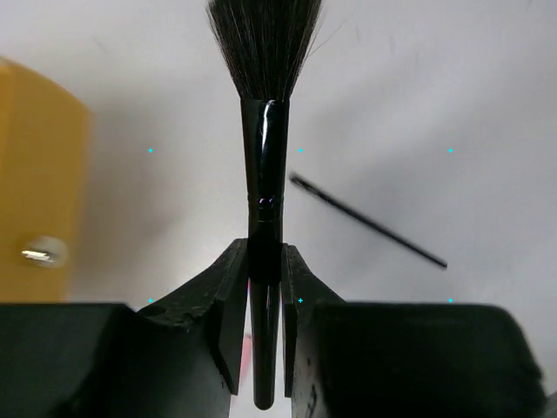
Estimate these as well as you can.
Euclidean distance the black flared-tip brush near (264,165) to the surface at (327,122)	24.2 cm
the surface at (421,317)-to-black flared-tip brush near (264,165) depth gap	8.3 cm
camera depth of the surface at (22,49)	36.5 cm
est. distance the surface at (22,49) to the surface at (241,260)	40.9 cm
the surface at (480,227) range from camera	32.7 cm
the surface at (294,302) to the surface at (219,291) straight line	2.1 cm
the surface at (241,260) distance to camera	11.8 cm
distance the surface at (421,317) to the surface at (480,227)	34.5 cm
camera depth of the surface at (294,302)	8.3 cm
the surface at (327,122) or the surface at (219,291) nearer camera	the surface at (219,291)
